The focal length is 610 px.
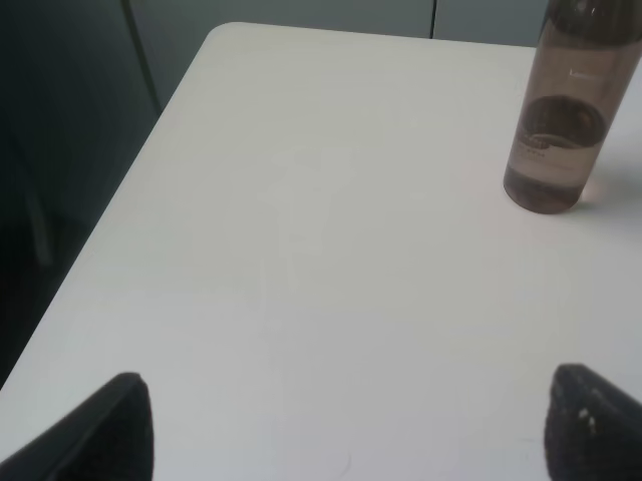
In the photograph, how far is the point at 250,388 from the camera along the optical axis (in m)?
0.39

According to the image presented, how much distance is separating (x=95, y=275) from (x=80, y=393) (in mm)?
96

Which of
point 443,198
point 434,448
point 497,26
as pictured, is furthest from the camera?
point 497,26

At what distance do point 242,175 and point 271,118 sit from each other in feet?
0.27

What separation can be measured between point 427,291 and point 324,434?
0.13 meters

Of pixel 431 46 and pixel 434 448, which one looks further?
pixel 431 46

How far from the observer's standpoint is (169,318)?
42.7 centimetres

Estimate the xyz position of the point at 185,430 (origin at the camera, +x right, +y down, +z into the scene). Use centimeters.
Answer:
(-8.2, 11.7, 37.3)

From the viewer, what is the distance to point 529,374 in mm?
395

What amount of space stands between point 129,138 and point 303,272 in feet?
2.60

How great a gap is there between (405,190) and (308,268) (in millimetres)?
113

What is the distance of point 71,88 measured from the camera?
1072 millimetres

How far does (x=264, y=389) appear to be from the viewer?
39.1cm

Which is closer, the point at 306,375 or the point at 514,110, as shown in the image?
the point at 306,375

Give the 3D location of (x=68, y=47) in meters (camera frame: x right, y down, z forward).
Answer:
(-0.407, -0.307, 0.999)

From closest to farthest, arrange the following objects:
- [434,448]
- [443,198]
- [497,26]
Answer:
1. [434,448]
2. [443,198]
3. [497,26]

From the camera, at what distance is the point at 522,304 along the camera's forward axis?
16.92 inches

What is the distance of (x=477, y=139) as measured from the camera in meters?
0.55

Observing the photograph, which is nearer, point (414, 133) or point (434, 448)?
point (434, 448)

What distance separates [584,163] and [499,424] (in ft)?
0.66

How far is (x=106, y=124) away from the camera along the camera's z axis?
44.22 inches

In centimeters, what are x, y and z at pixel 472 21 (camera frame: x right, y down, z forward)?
(19.7, -27.8, 79.2)

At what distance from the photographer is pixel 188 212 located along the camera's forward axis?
494 mm
